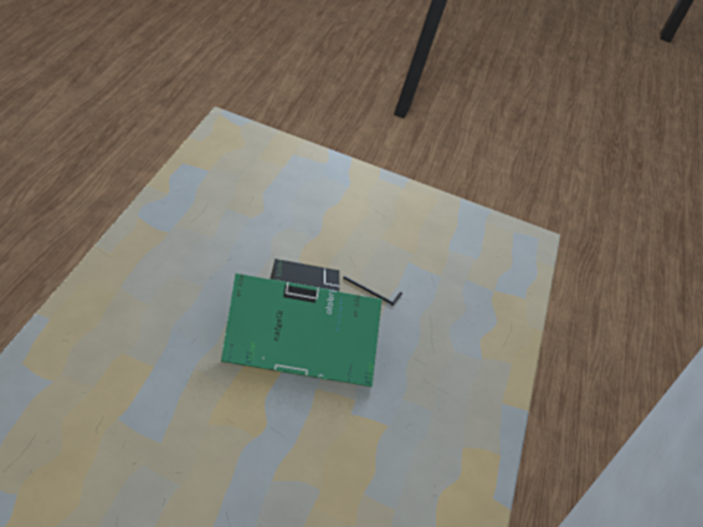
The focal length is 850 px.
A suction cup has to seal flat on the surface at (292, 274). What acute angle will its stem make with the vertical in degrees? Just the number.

0

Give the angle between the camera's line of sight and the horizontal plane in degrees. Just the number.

40

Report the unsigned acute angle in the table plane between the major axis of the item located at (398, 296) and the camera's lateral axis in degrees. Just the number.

27

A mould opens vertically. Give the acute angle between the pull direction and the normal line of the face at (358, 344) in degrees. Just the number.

31

